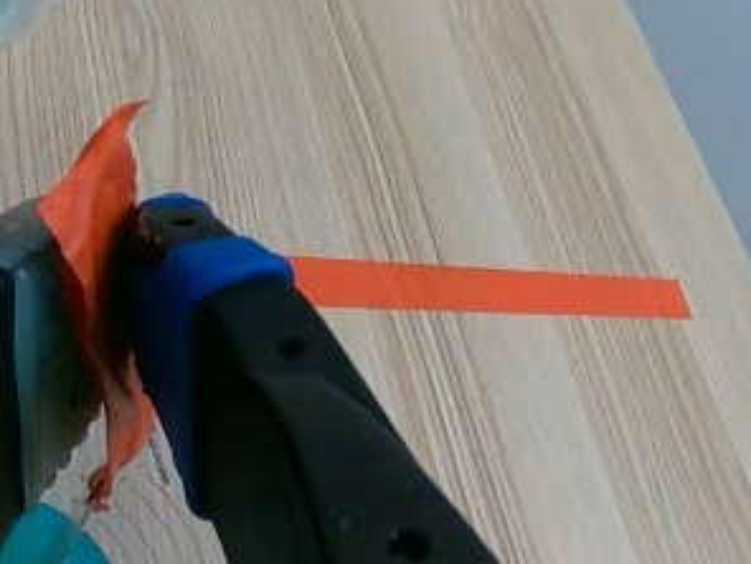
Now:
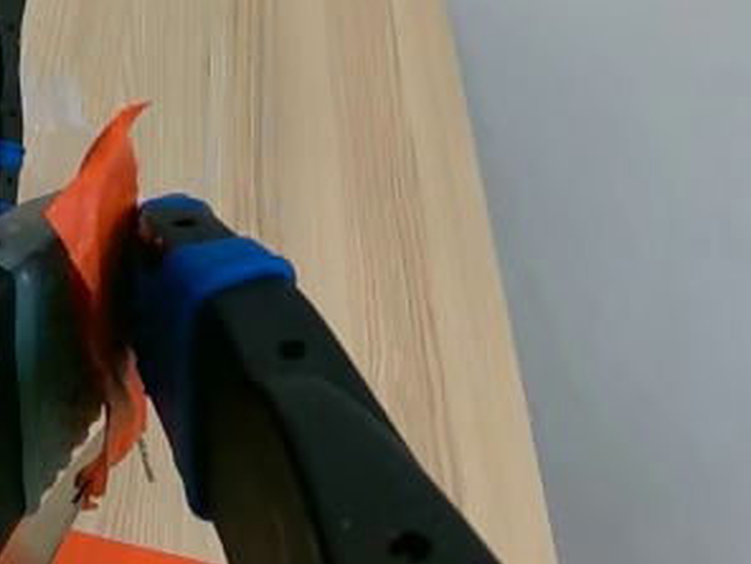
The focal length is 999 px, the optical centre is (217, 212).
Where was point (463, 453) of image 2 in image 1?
[588, 92]
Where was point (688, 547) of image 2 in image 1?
out of view
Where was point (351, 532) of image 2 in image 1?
on the gripper
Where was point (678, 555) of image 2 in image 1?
out of view
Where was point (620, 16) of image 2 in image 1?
out of view
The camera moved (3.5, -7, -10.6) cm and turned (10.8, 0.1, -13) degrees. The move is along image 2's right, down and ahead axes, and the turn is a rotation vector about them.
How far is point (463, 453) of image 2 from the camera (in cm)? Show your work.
Match in image 1: (588, 92)
Lens distortion: small
Corrected for the turn = (588, 92) rotated by (-10.8, -0.1, 13) degrees = (583, 366)
Parallax in x = 583 - 463 = 120 px
Pixels from centre = 583 - 217 = 366 px
Depth = (focal length × move right - pixels from centre × move ahead) / parallax = (999 × 3.5 - 366 × (-10.6)) / 120 = (3496.5 - (-3879.6)) / 120 = 7376.1 / 120 = 61.5 cm
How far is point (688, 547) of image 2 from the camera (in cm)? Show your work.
Match in image 1: out of view, so can't triangulate
Depth ≈ 110.5 cm
